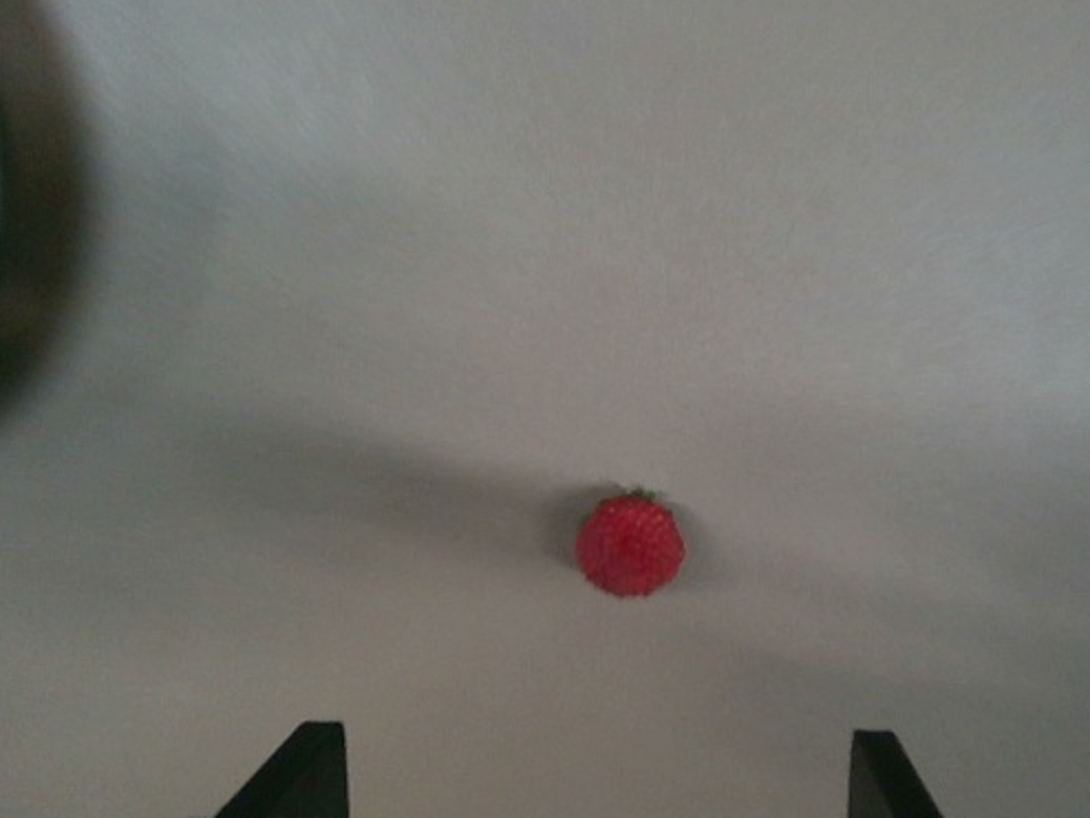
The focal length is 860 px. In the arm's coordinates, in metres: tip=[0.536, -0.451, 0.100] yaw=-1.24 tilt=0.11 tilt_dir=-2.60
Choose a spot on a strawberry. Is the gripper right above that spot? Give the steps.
Strawberry: pixel (629, 539)
Where the gripper would land: (612, 600)
Offset right in the image ≈ 0.006 m
Offset up in the image ≈ 0.020 m
Image right, in the arm's axes = (cos(yaw), sin(yaw)) = (cos(-1.24), sin(-1.24)) = (0.325, -0.946)
Image up, in the arm's axes = (-sin(yaw), cos(yaw)) = (0.946, 0.325)
Move = offset right × image right + offset up × image up = 0.006 × (0.325, -0.946) + 0.020 × (0.946, 0.325) = (0.021, 0.001) m
New position = tip + move = (0.536, -0.451) + (0.021, 0.001) = (0.557, -0.450) m
Distance to move = √(0.021² + 0.001²) = 0.021 m
Lined up (within 0.02 m)? 0.021 ≥ 0.02, so no
